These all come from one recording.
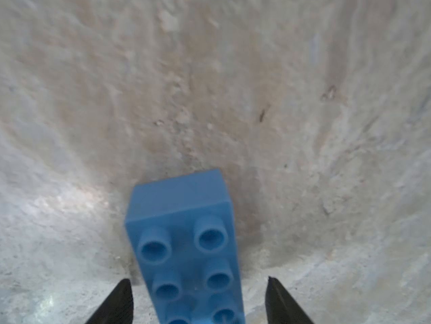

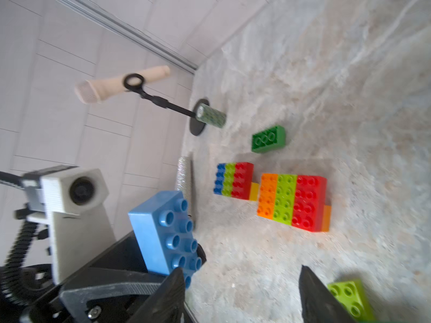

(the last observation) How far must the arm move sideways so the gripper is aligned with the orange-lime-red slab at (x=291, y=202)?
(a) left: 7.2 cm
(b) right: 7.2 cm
b
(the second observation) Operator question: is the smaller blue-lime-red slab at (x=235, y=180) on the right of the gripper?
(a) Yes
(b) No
b
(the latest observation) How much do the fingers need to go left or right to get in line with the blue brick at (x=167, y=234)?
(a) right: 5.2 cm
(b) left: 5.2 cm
b
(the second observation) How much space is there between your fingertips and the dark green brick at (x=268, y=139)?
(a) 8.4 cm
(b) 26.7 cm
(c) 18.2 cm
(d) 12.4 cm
b
